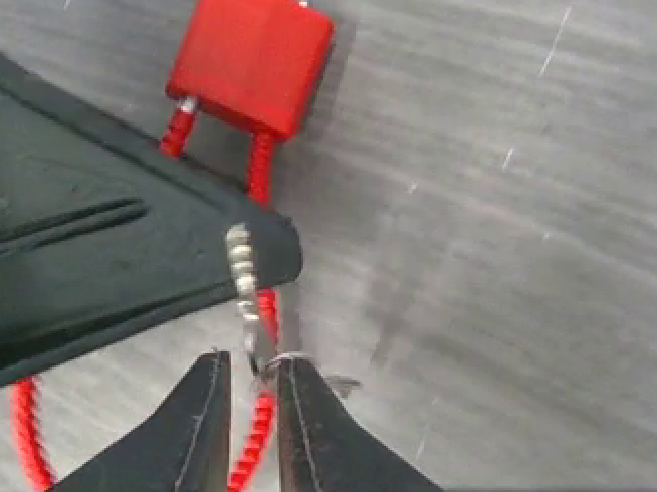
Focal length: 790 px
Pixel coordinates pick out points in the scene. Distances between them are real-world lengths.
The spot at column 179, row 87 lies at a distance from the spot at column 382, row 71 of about 5.1 cm.
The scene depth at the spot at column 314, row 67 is 19.4 cm.
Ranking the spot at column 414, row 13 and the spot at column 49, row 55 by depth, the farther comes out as the spot at column 49, row 55.
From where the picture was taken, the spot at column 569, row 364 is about 17.9 cm away.
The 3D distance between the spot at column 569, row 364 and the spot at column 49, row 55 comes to 17.7 cm.
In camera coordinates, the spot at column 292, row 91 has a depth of 19.1 cm.
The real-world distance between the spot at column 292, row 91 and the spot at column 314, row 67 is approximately 0.9 cm.
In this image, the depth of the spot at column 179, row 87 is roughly 20.0 cm.
